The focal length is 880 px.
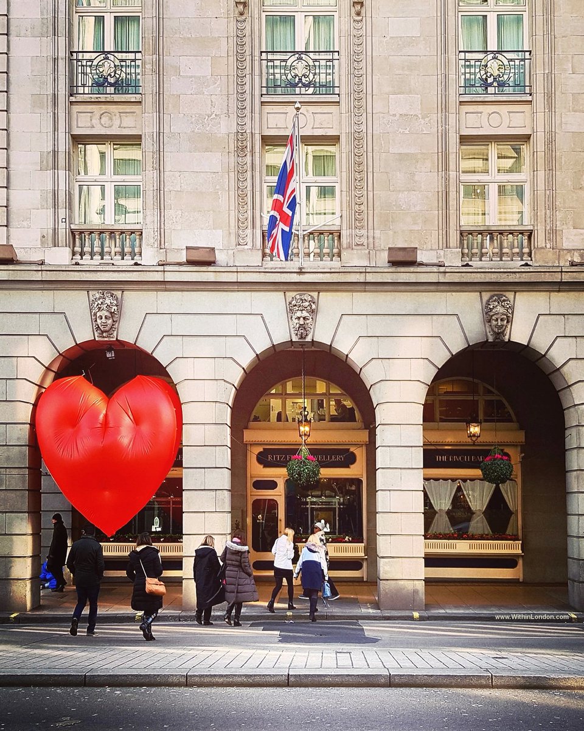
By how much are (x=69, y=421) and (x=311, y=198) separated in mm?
7751

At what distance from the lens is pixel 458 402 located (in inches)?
969

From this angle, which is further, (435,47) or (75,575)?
(435,47)

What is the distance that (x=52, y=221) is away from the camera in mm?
20078

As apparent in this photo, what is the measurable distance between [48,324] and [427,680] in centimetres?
1198

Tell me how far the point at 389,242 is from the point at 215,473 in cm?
655

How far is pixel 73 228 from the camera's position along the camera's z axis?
20312 mm

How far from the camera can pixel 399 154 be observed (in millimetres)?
20266

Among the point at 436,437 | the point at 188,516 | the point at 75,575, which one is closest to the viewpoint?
the point at 75,575

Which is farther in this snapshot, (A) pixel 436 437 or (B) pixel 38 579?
(A) pixel 436 437

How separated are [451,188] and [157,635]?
11.7 m

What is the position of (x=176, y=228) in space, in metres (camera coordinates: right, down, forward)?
(-2.64, -3.14, 20.17)

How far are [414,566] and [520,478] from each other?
6.08 m

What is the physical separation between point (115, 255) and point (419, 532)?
9.34 meters

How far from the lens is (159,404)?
1867cm

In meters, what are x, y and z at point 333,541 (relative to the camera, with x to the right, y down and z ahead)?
(1.12, 4.80, 24.09)

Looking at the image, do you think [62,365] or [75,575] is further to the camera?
[62,365]

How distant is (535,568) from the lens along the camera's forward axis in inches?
939

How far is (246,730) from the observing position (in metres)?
9.81

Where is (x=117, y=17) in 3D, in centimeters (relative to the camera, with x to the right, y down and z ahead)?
(-416, -828, 2098)

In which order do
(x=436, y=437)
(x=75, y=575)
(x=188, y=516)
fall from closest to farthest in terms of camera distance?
(x=75, y=575) → (x=188, y=516) → (x=436, y=437)

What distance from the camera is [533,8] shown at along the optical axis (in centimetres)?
2064

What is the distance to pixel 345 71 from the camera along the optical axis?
20453 mm
